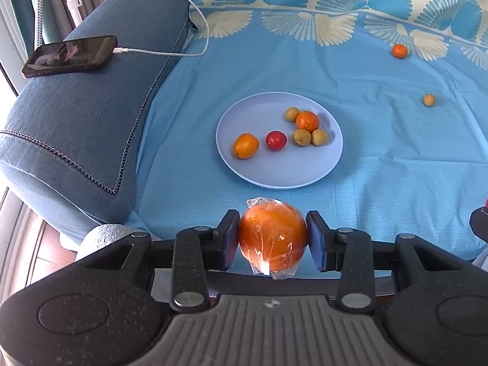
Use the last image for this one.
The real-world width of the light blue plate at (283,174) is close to 20.0cm.
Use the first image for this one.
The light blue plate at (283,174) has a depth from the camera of 42.1cm.
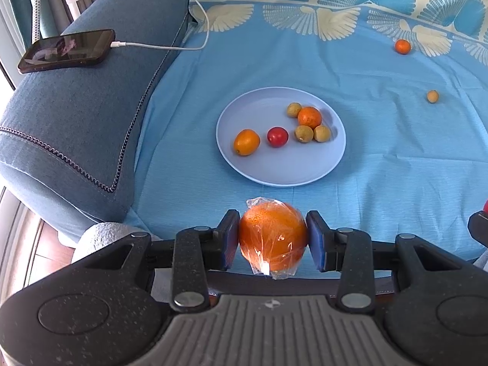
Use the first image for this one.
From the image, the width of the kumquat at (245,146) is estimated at 3.5cm.
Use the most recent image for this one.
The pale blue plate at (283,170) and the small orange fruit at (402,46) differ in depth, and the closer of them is the pale blue plate.
